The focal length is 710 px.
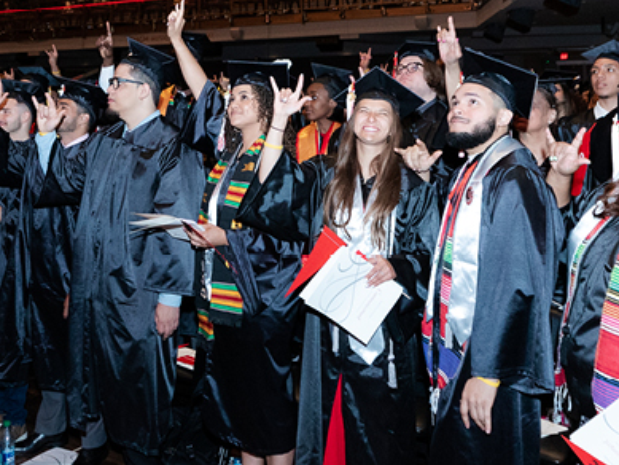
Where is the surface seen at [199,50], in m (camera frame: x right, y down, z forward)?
(-0.56, -0.93, 3.65)

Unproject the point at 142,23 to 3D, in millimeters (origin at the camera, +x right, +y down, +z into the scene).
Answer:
(-4053, -5060, 17271)

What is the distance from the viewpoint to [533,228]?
2117 millimetres

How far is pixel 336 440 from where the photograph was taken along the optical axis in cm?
272

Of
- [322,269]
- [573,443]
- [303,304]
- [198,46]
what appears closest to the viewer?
[573,443]

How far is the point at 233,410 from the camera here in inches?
113

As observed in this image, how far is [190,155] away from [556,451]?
1957mm

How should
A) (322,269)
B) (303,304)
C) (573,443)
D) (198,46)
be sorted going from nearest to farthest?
(573,443) < (322,269) < (303,304) < (198,46)

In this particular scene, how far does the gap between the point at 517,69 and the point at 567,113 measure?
293 cm

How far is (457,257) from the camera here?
7.32ft

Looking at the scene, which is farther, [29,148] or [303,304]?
[29,148]

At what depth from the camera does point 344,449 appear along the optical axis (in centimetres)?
269

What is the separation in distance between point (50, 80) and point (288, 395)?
2.60 meters

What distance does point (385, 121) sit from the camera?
8.43 ft

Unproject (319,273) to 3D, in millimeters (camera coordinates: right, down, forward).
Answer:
(32, 140, 2397)

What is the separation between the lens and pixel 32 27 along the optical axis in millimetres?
19117

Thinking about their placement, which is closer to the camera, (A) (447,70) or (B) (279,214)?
(B) (279,214)

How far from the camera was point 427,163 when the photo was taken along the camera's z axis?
2637mm

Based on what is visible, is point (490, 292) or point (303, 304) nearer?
point (490, 292)

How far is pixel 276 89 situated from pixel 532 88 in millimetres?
925

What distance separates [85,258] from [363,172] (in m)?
1.44

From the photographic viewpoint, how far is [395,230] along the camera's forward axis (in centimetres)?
256

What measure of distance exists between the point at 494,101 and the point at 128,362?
6.15 ft
